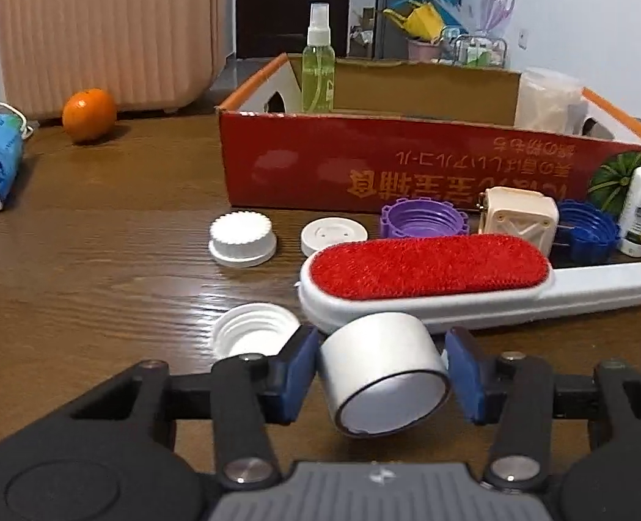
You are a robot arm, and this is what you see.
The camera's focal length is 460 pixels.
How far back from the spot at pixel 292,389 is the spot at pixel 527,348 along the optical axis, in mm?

92

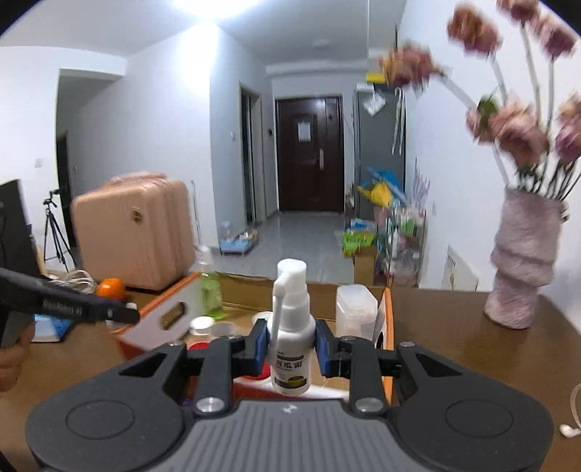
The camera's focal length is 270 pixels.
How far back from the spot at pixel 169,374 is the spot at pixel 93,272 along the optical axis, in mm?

486

